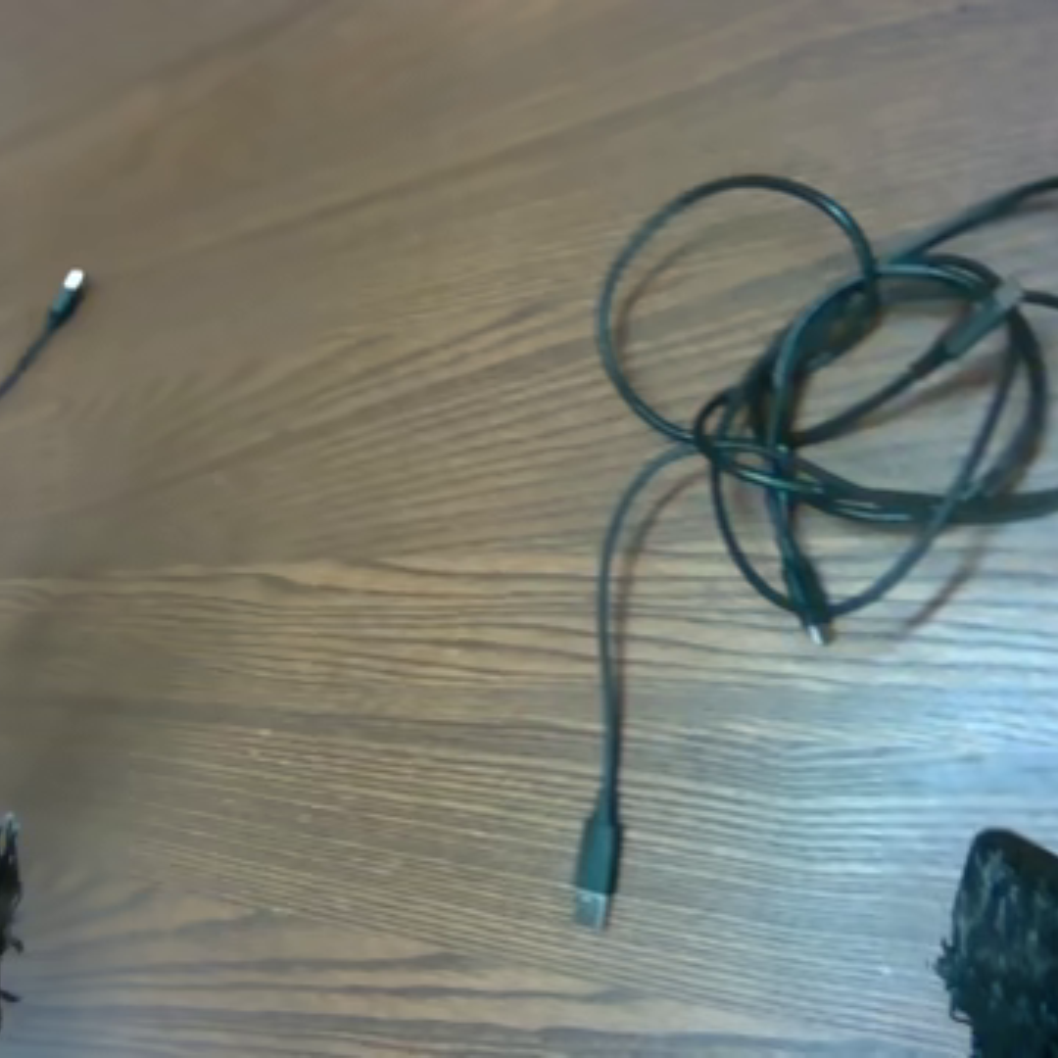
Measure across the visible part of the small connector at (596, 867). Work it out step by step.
Real size ≈ 4.3 cm
Edge pixels: (589, 926), (604, 806)
Size in pixels = √((604 − 589)² + (926 − 806)²) = 121 px
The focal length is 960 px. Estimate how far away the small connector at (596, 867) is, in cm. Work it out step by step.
Depth = focal length × real size ÷ size in pixels = 960 × 4.3 ÷ 121 = 34.1 cm
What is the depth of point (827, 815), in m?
0.319
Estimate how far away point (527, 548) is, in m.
0.410
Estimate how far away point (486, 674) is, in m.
0.404
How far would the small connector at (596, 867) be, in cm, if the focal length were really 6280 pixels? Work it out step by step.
Depth = focal length × real size ÷ size in pixels = 6280 × 4.3 ÷ 121 = 223.2 cm
